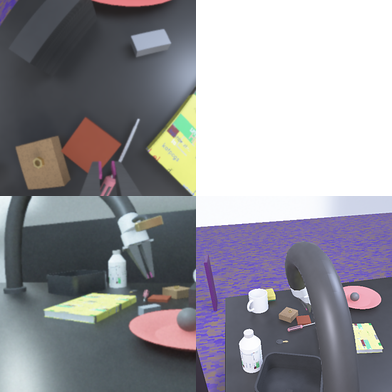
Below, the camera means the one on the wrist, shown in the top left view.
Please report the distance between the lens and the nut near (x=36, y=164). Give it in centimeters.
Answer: 17.4 centimeters
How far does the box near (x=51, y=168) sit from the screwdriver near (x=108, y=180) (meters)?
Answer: 0.074 meters
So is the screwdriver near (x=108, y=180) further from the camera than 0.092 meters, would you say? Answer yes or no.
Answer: Yes
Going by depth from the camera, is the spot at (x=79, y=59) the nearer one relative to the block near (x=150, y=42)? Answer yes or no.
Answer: No
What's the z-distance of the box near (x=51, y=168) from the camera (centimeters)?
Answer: 17.5 centimeters
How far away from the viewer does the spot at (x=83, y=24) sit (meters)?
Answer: 0.201 meters
